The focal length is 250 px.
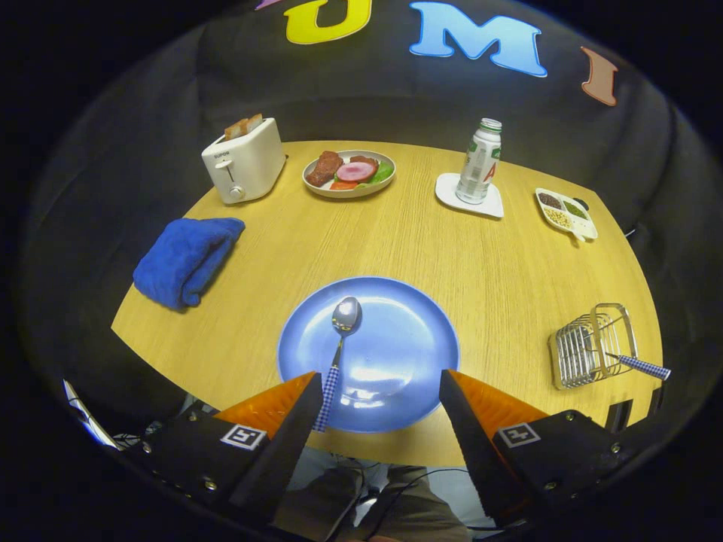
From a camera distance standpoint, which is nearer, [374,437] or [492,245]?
[374,437]

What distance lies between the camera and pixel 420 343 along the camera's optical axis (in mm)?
276

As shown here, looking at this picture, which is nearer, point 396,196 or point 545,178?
point 396,196

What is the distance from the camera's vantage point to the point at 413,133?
602 mm

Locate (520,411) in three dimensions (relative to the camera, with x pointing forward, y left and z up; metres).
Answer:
(0.076, -0.070, -0.073)

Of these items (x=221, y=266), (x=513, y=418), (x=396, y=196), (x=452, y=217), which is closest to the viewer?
(x=513, y=418)

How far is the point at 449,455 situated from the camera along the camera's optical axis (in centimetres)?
18.4

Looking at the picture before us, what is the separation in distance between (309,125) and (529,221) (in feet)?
2.321

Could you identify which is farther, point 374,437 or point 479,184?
point 479,184

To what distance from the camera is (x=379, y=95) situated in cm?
51.3

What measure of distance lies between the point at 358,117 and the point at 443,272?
0.593 metres

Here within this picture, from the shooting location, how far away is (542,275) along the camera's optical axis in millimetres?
330

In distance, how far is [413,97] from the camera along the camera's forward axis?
0.492 meters

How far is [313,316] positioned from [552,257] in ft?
1.380

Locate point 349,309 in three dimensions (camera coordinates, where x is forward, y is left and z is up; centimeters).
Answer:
(29.5, 1.5, -5.3)

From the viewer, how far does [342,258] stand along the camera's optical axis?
0.380 meters

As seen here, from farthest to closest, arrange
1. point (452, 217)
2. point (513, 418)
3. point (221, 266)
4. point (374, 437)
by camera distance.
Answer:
point (452, 217), point (221, 266), point (374, 437), point (513, 418)

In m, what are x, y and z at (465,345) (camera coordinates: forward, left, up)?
(0.275, -0.129, -0.106)

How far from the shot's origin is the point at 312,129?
66.9 cm

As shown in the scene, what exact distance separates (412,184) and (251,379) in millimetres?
510

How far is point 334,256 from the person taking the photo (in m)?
0.384

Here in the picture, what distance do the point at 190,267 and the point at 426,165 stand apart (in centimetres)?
57.2

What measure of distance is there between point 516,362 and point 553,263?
231 millimetres
